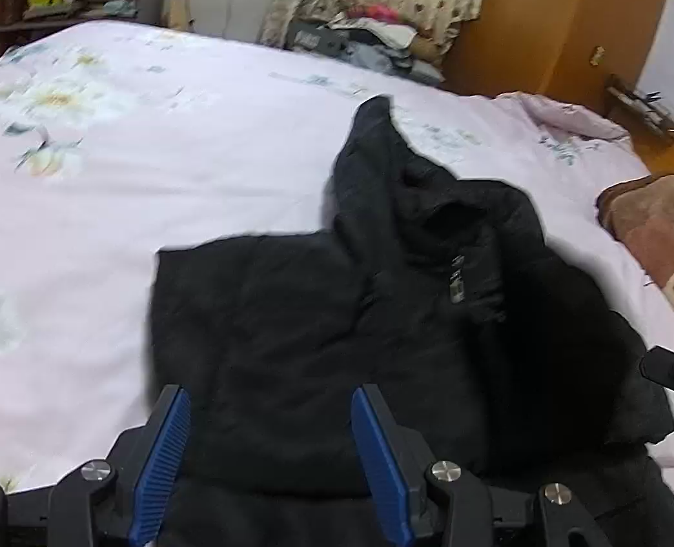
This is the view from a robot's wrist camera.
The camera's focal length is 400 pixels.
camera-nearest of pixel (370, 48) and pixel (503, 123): pixel (503, 123)
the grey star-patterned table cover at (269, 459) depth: not found
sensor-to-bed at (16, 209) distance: 25.1 centimeters
